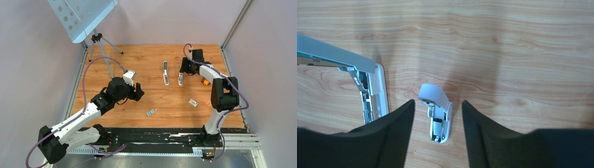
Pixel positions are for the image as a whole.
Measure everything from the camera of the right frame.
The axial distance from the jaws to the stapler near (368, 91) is 4.4 centimeters.
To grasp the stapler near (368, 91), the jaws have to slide left.
